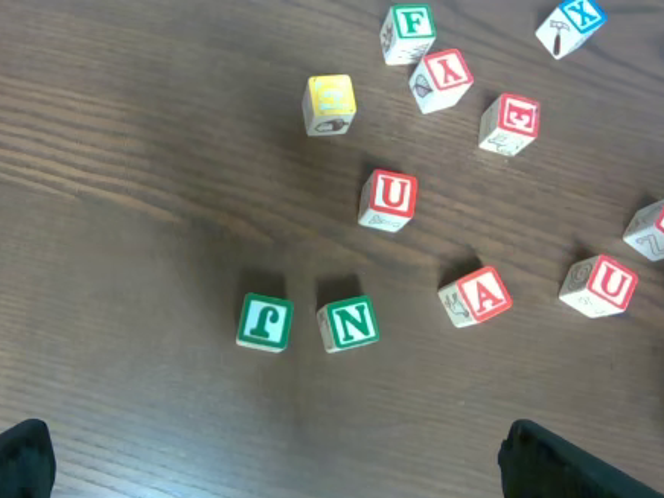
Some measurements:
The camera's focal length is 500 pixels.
sideways and vertical correction to aim the gripper at the yellow-topped cube?

Shift it 39 millimetres to the right and 27 millimetres up.

